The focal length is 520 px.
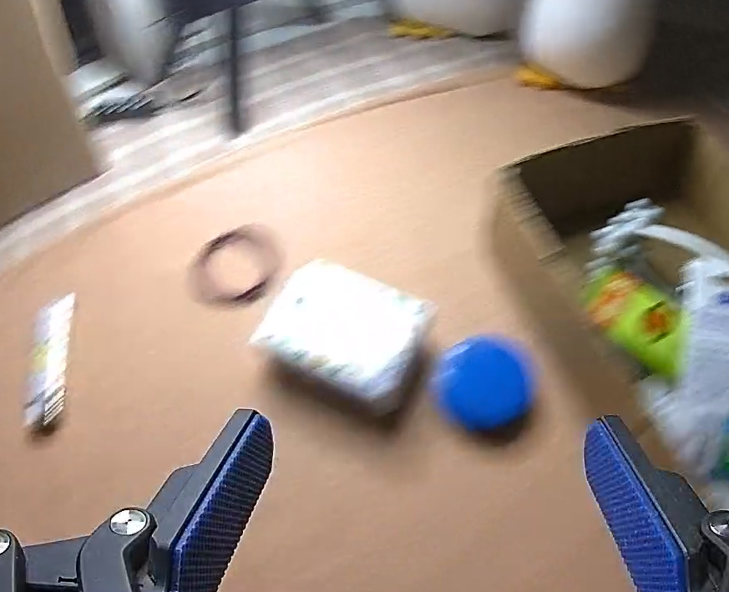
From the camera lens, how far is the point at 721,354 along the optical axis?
199 mm

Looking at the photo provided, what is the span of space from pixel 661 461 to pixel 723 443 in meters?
0.037

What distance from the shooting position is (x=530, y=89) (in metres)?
0.399

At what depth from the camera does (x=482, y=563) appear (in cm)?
21.4

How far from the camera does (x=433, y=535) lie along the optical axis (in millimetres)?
223

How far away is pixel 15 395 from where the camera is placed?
0.267 metres

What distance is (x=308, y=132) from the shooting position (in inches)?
14.73

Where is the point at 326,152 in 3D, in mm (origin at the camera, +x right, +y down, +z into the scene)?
(-29, -103, 361)

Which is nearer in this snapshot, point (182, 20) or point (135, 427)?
point (135, 427)

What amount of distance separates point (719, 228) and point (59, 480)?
0.444m

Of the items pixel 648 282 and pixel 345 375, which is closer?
pixel 345 375

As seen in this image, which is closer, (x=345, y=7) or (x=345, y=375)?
(x=345, y=375)

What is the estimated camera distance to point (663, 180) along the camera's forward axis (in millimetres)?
322

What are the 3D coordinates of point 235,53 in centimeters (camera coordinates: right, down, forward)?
(-10.3, -18.1, 35.3)

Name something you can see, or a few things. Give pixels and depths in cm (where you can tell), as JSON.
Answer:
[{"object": "dark hair band", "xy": [235, 270]}, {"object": "blue round lid", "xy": [483, 382], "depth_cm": 24.9}, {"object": "cardboard box", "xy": [669, 165], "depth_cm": 31.3}, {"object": "small white patterned box", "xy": [343, 336], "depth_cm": 25.1}]

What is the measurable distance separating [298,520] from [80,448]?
13.2 centimetres

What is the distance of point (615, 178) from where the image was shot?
0.990 ft

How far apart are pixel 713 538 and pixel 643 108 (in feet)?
1.415
